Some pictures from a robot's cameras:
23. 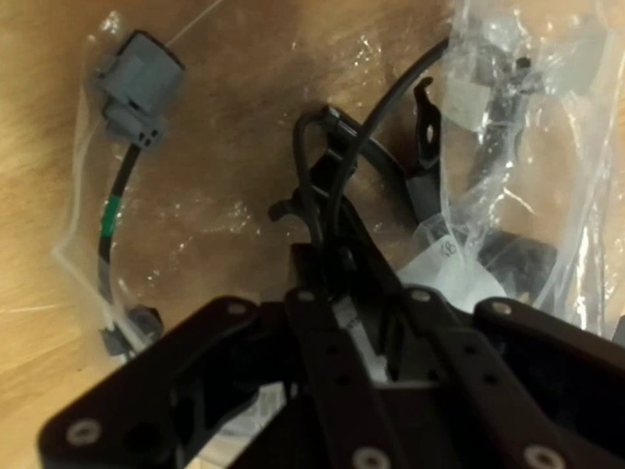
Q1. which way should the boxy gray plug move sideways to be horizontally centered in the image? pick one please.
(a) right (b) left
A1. (a)

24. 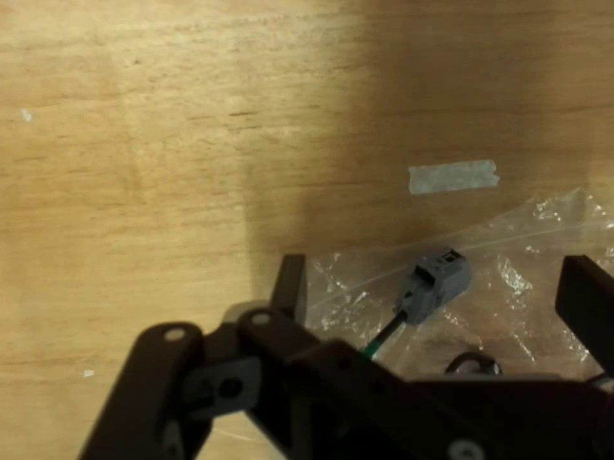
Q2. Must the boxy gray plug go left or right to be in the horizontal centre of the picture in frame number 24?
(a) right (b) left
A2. (b)

